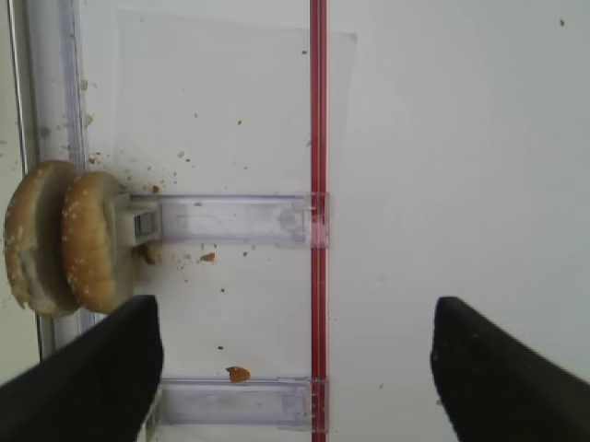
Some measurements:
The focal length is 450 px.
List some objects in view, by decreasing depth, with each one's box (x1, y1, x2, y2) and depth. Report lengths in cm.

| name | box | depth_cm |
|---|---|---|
| brown crumb | [226, 366, 251, 383] | 32.4 |
| brown crumb | [132, 243, 156, 265] | 31.5 |
| brown crumb | [199, 252, 216, 262] | 31.4 |
| red strip | [310, 0, 328, 442] | 29.0 |
| sesame burger bun | [62, 171, 133, 313] | 23.8 |
| sesame burger bun | [4, 161, 79, 317] | 22.8 |

